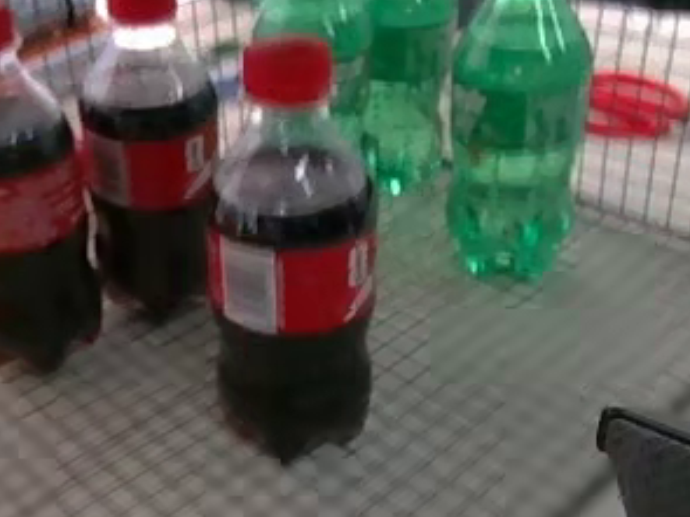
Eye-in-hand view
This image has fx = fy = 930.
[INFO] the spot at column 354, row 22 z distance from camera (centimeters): 46.0
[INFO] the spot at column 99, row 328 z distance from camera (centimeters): 40.5
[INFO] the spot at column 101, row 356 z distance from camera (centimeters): 40.9
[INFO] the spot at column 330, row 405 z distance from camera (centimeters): 34.6
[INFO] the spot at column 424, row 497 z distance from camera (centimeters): 34.5
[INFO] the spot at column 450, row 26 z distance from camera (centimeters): 50.7
